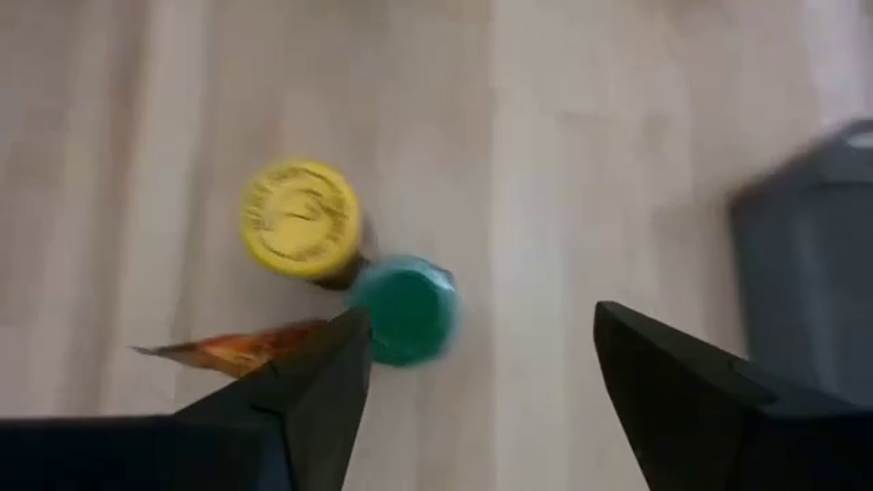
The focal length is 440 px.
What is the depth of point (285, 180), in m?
0.177
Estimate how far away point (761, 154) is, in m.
0.308
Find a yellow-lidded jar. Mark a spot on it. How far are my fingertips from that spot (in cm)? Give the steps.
Where the fingertips would meet: pixel (481, 323), depth ≈ 10.9 cm
Yellow-lidded jar: pixel (302, 209), depth ≈ 17.7 cm
Forward = object depth − fingertip depth = 17.7 − 10.9 = 6.8 cm
Right of the fingertips ≈ -6.5 cm
Down from the fingertips ≈ -3.4 cm
Distance = √(forward² + right² + down²) = √(6.8² + (-6.5)² + (-3.4)²) = 10.0 cm
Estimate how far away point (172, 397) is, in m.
0.263
